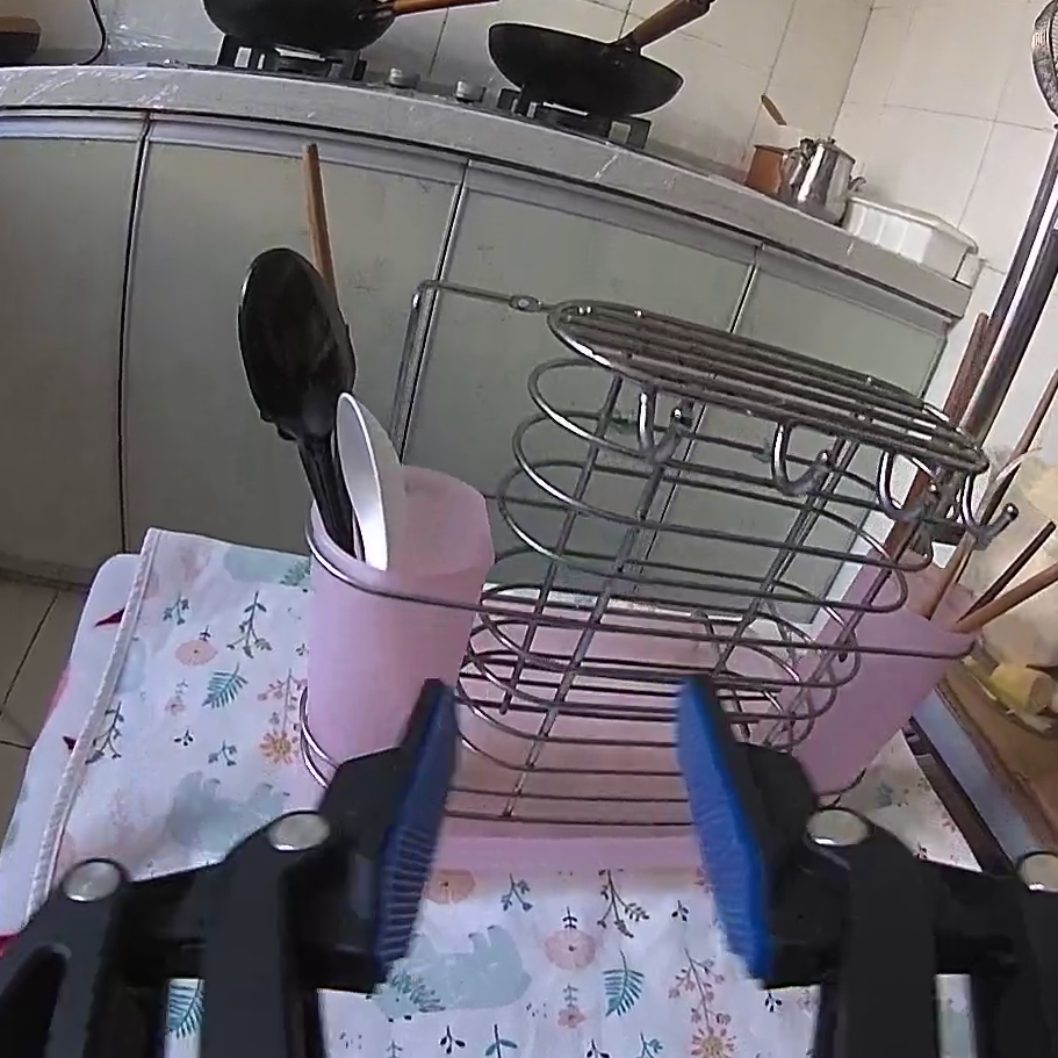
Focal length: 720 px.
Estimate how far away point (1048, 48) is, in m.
0.40
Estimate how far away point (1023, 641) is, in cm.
44.6
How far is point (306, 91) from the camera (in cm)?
65.5
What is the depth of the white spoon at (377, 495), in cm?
20.4
